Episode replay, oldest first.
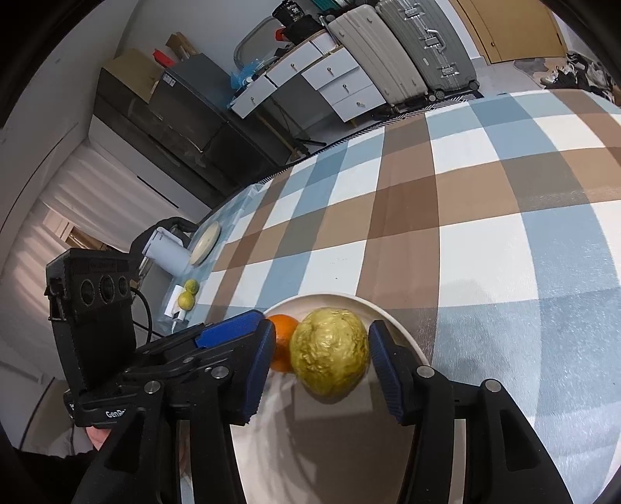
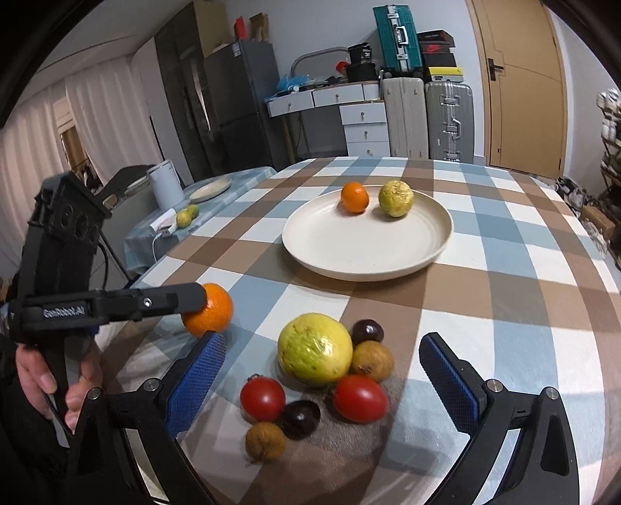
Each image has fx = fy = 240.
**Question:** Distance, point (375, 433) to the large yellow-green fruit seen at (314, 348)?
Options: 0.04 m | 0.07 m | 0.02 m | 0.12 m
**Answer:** 0.07 m

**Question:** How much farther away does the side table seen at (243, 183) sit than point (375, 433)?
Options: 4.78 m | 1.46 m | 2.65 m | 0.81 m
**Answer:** 0.81 m

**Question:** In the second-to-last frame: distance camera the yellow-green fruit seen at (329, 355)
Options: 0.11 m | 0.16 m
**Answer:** 0.11 m

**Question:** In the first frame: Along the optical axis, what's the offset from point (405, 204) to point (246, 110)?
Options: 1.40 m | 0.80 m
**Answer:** 1.40 m

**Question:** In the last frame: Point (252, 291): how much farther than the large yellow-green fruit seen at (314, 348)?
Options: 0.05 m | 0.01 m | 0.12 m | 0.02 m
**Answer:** 0.12 m

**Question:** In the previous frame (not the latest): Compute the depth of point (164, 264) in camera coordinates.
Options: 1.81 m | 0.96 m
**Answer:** 0.96 m

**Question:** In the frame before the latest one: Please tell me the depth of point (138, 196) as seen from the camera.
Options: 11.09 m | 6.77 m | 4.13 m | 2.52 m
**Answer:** 2.52 m

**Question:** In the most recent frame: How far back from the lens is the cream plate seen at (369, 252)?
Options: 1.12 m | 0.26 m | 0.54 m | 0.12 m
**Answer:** 0.26 m

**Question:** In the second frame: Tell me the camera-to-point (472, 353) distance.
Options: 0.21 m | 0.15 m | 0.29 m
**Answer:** 0.15 m

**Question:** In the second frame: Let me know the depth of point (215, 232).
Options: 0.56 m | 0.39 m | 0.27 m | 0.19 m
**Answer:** 0.39 m

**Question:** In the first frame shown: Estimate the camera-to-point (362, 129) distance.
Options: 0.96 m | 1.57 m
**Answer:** 1.57 m

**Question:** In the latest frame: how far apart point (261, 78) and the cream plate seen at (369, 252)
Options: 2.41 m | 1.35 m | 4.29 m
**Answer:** 2.41 m

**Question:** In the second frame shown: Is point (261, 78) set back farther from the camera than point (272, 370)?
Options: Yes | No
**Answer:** Yes

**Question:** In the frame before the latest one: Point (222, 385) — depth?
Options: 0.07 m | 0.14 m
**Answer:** 0.07 m

